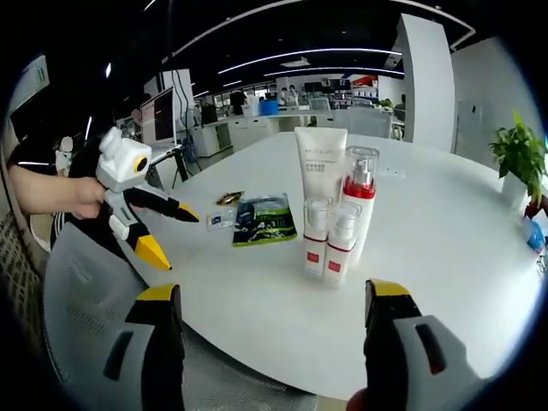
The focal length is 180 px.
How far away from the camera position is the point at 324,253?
19.1 cm

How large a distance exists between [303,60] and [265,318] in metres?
5.86

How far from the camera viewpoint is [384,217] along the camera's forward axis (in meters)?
0.31

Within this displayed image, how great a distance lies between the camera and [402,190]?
385mm

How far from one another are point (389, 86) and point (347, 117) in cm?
494.4

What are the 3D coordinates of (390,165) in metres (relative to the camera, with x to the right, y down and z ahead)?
(0.417, -0.137, 0.526)

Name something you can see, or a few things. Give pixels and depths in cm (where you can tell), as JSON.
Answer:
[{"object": "potted plant", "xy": [518, 158]}, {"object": "tall white tube", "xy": [320, 168], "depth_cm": 19.9}, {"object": "round white table", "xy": [445, 257]}, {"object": "red band", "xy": [359, 189]}]

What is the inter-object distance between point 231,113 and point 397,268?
4247mm

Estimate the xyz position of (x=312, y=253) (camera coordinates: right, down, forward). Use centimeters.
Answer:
(4.5, 5.6, 19.9)

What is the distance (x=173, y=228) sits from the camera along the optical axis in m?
0.38

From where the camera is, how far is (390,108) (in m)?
3.47

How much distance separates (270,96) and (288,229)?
5.77 meters

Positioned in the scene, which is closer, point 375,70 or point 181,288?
point 181,288

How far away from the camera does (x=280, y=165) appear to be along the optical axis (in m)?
0.61

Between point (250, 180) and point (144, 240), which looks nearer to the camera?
point (144, 240)

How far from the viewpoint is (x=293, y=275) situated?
0.793ft

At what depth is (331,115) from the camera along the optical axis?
82.45 inches

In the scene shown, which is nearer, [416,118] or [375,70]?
[416,118]
